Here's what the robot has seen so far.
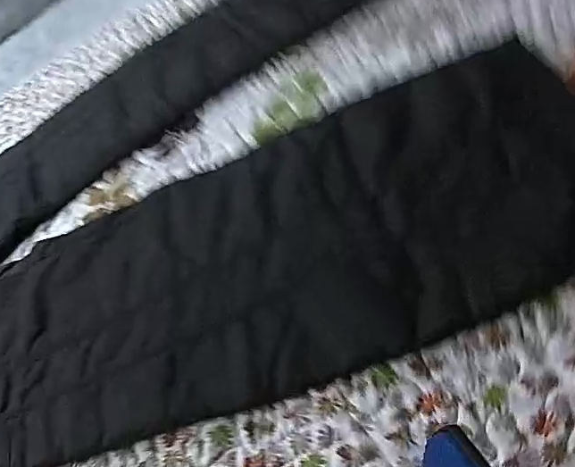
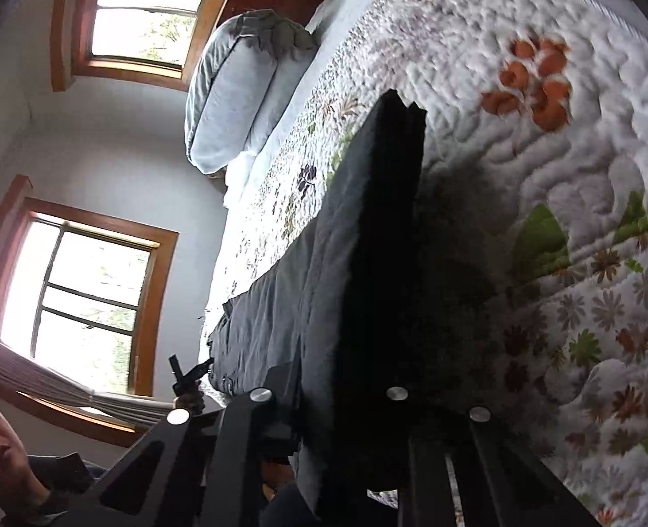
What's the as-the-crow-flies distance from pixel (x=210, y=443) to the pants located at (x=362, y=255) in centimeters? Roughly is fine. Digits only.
9
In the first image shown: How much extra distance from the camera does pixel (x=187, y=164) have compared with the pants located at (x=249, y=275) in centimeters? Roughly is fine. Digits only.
11
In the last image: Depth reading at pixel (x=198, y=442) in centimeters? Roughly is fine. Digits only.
6
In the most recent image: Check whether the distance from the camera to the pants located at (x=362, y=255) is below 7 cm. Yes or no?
no
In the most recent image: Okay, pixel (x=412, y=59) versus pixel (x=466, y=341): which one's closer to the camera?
pixel (x=466, y=341)
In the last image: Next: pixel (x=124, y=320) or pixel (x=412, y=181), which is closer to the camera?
pixel (x=412, y=181)
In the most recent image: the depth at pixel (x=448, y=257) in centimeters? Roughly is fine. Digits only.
14
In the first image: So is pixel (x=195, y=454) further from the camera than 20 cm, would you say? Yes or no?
yes
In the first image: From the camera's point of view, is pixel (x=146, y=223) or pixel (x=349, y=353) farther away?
pixel (x=146, y=223)
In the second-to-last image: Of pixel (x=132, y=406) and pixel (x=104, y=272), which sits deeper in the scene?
pixel (x=104, y=272)
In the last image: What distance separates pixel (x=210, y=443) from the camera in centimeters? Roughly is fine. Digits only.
7
